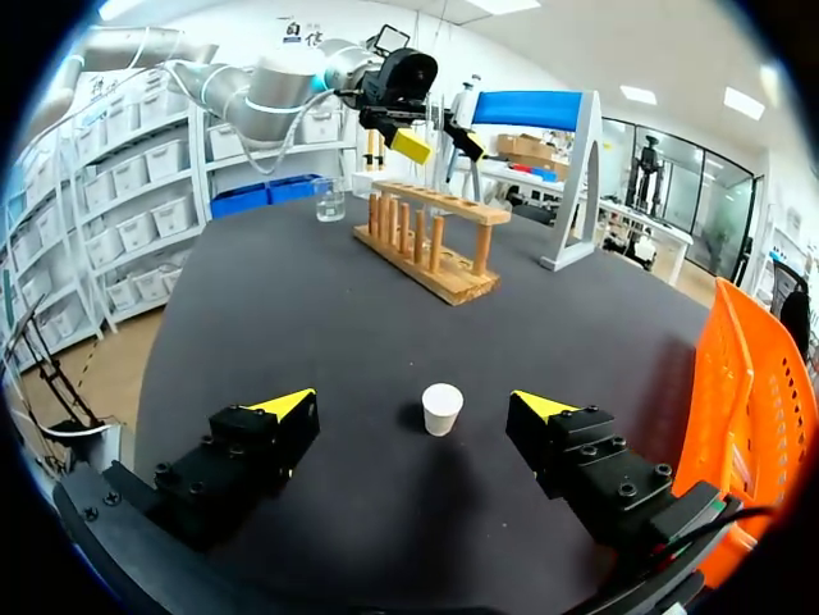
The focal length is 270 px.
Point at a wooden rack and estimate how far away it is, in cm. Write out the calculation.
Location: (458, 278)
Endpoints: (418, 282), (444, 195)
Span in pixels = sqrt((444 - 418)**2 + (282 - 195)**2) = 91 px
Actual span ~ 9.8 cm
Depth = focal length * actual span / span in pixels = 270 * 9.8 / 91 = 29.1 cm
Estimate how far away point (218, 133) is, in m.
1.098
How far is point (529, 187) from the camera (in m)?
1.824
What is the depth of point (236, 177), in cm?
172.1
